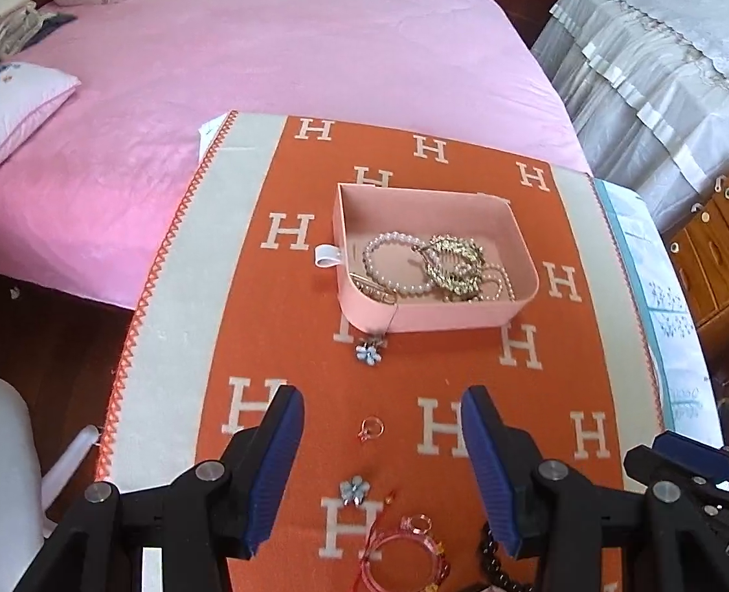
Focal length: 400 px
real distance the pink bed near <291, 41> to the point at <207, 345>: 89.9 cm
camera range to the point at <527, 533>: 6.4 cm
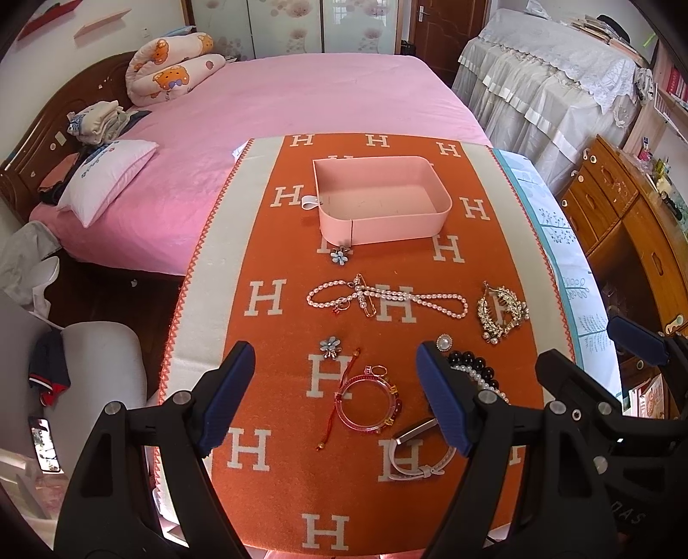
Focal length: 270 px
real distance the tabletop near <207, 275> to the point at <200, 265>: 2.2 cm
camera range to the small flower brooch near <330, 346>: 25.6 cm
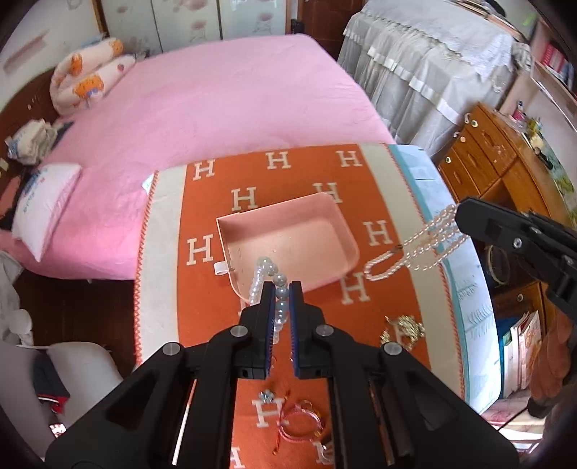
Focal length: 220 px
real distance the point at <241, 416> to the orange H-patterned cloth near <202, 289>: 20.2 cm
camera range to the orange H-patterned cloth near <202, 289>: 31.1 cm
